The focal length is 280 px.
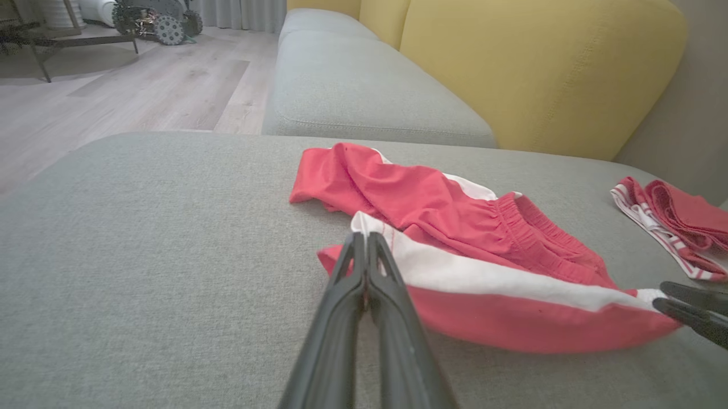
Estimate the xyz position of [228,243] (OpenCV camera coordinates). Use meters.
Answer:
(-0.113, 0.023, 0.233)

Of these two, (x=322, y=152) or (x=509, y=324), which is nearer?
(x=509, y=324)

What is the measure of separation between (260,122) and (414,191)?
3.846 ft

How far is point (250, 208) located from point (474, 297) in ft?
0.719

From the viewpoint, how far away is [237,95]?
145.3 cm

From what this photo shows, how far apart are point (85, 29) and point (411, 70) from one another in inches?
111.62

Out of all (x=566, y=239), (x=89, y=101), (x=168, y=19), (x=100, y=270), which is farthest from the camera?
(x=168, y=19)

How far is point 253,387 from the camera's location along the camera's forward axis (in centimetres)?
16.0

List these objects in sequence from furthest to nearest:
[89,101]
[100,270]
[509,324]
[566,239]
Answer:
[89,101]
[566,239]
[100,270]
[509,324]

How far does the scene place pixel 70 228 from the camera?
0.225 meters

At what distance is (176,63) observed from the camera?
1.725 m

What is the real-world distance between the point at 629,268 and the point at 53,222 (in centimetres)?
55.3

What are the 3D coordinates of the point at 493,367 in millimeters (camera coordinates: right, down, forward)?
(89, 104, 188)

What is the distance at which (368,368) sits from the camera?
0.573 ft

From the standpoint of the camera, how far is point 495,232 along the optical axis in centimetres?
25.2

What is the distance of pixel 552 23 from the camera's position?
586mm

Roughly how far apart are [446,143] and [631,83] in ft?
1.337

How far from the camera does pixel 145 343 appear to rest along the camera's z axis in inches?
6.58

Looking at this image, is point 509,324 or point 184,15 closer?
point 509,324

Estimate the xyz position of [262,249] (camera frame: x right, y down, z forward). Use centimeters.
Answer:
(-8.5, 2.7, 23.3)

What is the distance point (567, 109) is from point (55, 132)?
5.319 feet

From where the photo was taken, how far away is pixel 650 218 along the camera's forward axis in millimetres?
345

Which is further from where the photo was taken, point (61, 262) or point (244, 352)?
point (61, 262)
